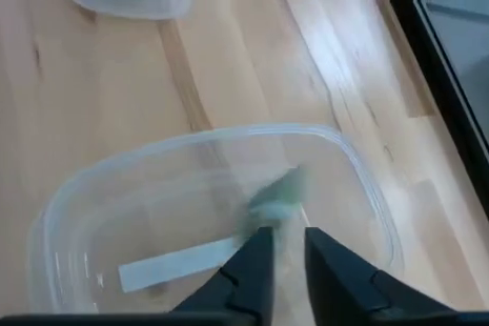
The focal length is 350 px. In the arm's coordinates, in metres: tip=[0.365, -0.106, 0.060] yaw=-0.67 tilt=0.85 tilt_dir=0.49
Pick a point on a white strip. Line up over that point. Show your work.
White strip: at (177, 264)
Spot straight below the gripper: (224, 276)
Gap right in the image ~ -0.025 m
Gap up in the image ~ 0.004 m
Image right, in the arm's axes = (cos(yaw), sin(yaw)) = (cos(-0.67), sin(-0.67)) = (0.784, -0.621)
Image up, in the arm's axes = (-sin(yaw), cos(yaw)) = (0.621, 0.784)
Move = gap right * image right + gap up * image up = -0.025 * (0.784, -0.621) + 0.004 * (0.621, 0.784) = (-0.017, 0.019) m
New position = tip + move = (0.365, -0.106) + (-0.017, 0.019) = (0.348, -0.087) m
Length of the move = sqrt((-0.017)**2 + 0.019**2) = 0.025 m
Lined up to begin with (within 0.02 m)? 0.025 >= 0.02, so no
